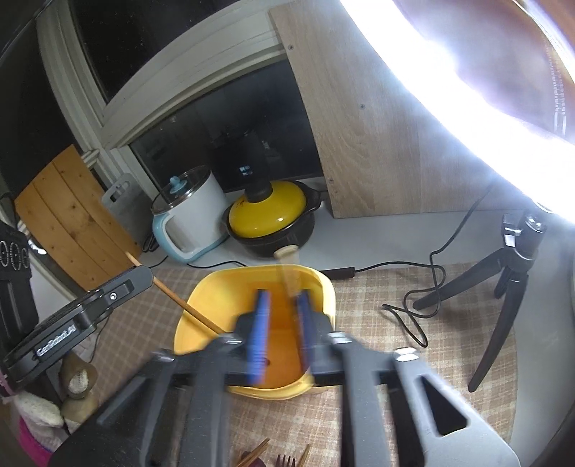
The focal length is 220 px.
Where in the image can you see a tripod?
[510, 280]

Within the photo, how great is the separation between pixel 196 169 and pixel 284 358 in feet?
1.50

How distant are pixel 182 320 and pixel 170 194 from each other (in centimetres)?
35.3

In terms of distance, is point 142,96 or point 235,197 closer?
point 142,96

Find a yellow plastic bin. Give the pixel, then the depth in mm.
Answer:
(201,305), 216 mm

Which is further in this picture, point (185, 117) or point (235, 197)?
point (235, 197)

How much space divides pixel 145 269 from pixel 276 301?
0.15m

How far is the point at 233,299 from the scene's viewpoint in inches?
9.33

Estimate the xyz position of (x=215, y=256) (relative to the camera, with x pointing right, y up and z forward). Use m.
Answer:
(-0.151, -0.039, 0.478)

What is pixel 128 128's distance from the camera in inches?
17.42

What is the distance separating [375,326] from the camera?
10.24 inches

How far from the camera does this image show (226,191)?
2.080 ft

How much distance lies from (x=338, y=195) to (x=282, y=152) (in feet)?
0.63

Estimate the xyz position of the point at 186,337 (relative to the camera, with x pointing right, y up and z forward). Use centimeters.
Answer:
(-9.5, -9.7, 18.7)

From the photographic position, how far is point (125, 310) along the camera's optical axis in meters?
0.46

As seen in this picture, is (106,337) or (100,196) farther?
(100,196)

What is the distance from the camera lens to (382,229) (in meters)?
0.37

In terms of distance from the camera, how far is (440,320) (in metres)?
0.22

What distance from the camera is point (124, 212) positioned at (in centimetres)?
58.6

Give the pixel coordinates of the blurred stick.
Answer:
(289, 276)
